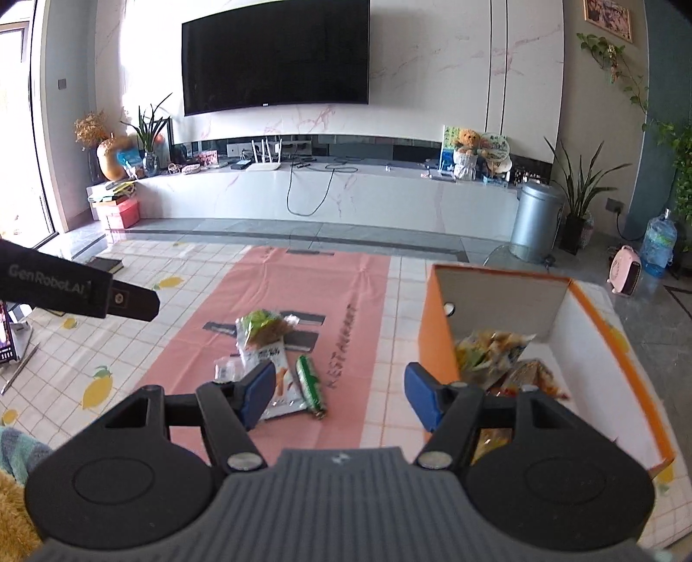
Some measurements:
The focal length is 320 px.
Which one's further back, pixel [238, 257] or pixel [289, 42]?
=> Pixel [289, 42]
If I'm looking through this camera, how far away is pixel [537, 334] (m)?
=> 0.42 m
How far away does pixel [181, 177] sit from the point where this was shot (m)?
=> 1.83 m
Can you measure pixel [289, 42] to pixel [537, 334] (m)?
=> 1.88 m
